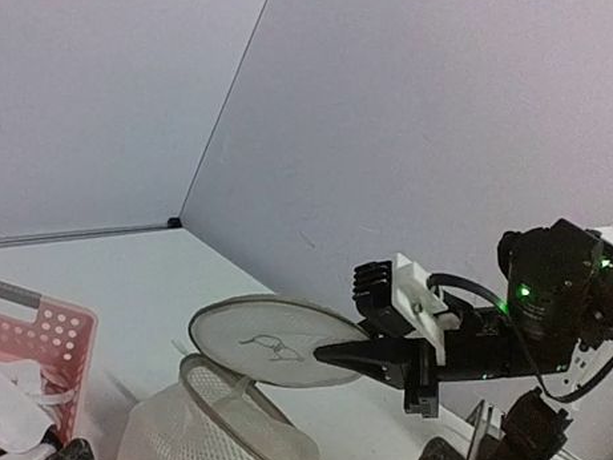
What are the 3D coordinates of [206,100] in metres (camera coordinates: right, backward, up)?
(-0.201, -0.888, 0.266)

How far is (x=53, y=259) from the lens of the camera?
0.609 metres

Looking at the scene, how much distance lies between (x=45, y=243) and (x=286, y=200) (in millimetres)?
454

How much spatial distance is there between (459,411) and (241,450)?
0.584 metres

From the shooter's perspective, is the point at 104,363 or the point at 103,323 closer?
the point at 104,363

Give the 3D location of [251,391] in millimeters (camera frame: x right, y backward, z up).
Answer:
(-45, -366, -137)

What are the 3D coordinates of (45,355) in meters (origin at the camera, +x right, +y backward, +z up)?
(-0.272, -0.409, -0.133)

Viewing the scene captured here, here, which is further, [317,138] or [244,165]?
[244,165]

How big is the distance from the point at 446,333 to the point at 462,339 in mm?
13

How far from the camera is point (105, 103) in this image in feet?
2.222

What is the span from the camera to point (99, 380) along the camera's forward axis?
1.455 ft

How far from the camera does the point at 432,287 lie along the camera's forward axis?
0.298 meters

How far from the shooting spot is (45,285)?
54.3cm

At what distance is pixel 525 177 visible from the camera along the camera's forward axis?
27.00 inches

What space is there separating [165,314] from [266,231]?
0.331 meters

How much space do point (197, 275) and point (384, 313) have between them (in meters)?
0.563

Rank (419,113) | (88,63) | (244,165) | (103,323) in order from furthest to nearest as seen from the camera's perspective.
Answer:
1. (244,165)
2. (419,113)
3. (88,63)
4. (103,323)

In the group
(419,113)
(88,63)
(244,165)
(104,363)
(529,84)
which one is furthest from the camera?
(244,165)

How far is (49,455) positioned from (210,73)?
752 millimetres

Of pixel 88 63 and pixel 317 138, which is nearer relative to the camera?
pixel 88 63

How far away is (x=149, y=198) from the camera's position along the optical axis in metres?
0.889

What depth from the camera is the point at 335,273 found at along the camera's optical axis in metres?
0.844

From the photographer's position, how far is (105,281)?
0.629 m
